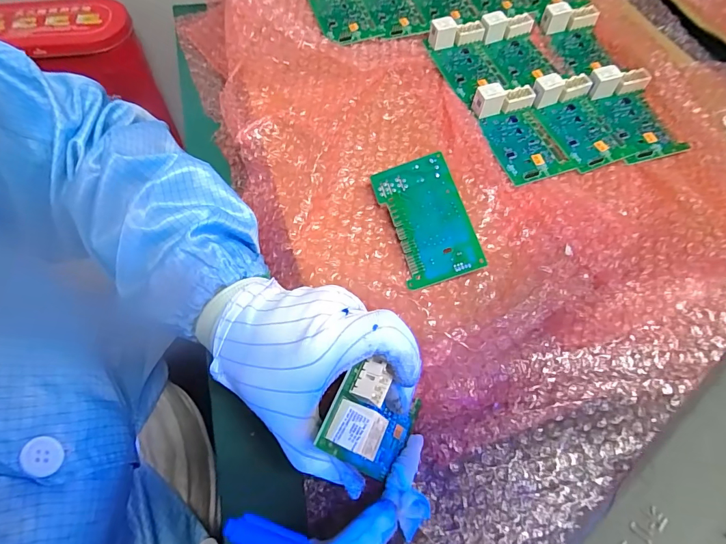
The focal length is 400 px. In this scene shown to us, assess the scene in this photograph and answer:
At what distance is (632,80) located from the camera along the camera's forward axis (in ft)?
1.255

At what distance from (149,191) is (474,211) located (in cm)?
23.0

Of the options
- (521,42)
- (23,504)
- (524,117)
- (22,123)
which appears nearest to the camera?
(23,504)

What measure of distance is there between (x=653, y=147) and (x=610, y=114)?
0.049m

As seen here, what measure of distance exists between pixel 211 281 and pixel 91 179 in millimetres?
111

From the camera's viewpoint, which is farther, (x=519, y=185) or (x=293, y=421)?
(x=519, y=185)

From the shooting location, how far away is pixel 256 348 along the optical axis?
229mm

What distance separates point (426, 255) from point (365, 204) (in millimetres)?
69

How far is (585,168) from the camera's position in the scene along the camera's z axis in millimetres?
351

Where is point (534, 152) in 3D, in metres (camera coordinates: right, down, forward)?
(0.151, -0.106, 0.353)

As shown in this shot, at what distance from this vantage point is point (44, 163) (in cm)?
26.7

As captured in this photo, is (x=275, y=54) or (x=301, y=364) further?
(x=275, y=54)

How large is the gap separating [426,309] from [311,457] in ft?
0.391

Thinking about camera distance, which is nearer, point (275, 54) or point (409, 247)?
point (409, 247)

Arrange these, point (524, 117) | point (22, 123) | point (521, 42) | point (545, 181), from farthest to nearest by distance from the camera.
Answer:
point (521, 42)
point (524, 117)
point (545, 181)
point (22, 123)

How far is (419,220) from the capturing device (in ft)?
1.004

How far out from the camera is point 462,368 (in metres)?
0.266

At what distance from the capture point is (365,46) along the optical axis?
15.70 inches

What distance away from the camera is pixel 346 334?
0.672 ft

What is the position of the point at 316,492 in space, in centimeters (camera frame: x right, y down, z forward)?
(-3.0, 14.3, 26.0)

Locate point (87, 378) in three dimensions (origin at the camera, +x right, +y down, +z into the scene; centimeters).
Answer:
(-16.4, 6.3, 23.8)

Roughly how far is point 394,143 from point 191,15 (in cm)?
31.8

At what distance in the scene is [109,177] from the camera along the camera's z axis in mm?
269
